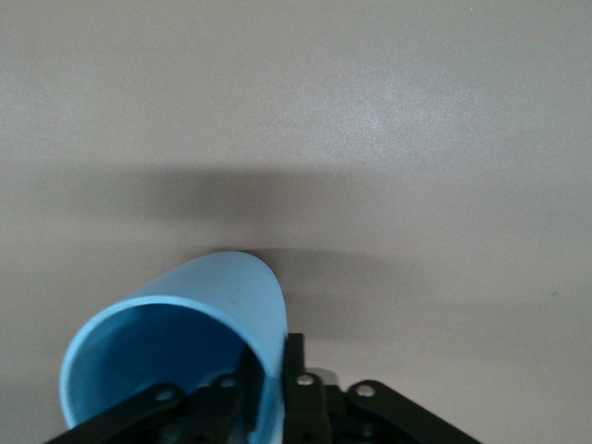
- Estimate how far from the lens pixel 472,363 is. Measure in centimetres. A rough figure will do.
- 22 centimetres.
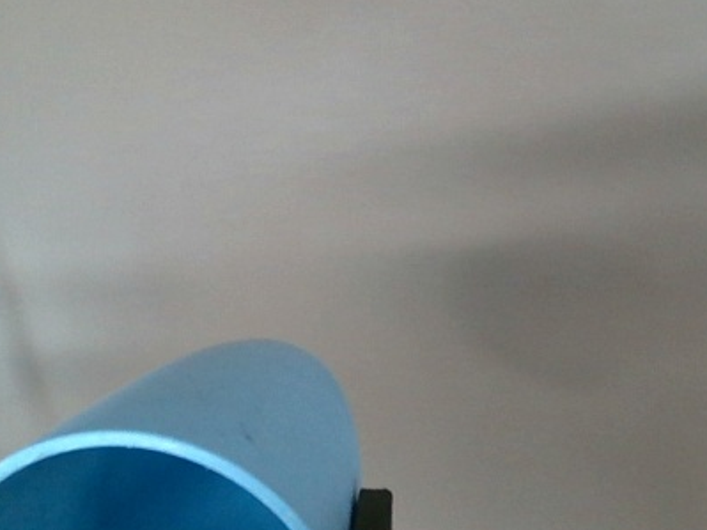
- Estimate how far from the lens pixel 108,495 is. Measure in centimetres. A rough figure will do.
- 17 centimetres.
